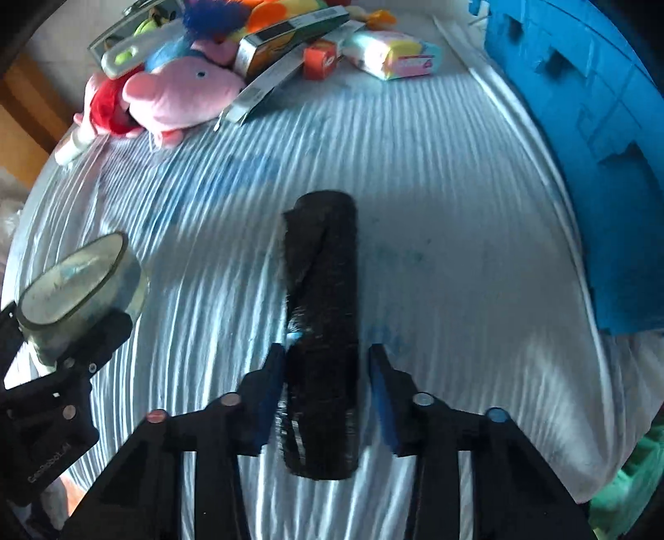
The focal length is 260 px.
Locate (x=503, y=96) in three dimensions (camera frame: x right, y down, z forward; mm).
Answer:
(201, -213, 181)

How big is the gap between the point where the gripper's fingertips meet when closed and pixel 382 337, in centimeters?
3.1

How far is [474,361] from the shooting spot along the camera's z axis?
12.7 cm

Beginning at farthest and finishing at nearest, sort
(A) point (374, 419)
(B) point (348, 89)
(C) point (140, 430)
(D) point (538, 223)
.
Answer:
(B) point (348, 89)
(D) point (538, 223)
(A) point (374, 419)
(C) point (140, 430)

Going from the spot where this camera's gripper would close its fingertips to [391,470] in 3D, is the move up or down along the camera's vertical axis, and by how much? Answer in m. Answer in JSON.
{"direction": "down", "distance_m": 0.069}

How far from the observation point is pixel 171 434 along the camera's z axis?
0.06 meters

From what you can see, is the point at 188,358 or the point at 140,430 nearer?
the point at 140,430

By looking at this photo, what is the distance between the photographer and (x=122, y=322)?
10.3 cm

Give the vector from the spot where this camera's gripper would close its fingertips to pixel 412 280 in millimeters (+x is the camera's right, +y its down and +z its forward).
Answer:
(48, -38, 14)

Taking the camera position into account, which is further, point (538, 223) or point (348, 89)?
point (348, 89)

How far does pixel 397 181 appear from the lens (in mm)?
162

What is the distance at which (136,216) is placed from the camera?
0.18 m

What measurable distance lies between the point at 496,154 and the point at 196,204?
0.827 ft

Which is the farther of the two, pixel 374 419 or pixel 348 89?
pixel 348 89

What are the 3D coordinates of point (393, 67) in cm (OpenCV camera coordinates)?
(6.4, -20.9, 17.6)

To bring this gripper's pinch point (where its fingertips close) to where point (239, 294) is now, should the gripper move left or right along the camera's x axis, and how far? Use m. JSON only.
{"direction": "left", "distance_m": 0.055}

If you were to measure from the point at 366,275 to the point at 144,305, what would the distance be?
15.8cm

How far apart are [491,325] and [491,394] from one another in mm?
43

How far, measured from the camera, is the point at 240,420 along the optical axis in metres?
0.07

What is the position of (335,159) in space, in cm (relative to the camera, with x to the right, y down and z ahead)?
(0.6, -9.0, 17.2)

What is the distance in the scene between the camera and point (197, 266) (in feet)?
0.52

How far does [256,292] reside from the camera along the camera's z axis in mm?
149

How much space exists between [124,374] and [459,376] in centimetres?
23.0

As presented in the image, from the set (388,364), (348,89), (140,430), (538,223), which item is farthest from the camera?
(348,89)

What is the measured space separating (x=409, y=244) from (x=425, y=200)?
0.04 metres

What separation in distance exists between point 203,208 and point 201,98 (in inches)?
4.44

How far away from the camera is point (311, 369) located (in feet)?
0.35
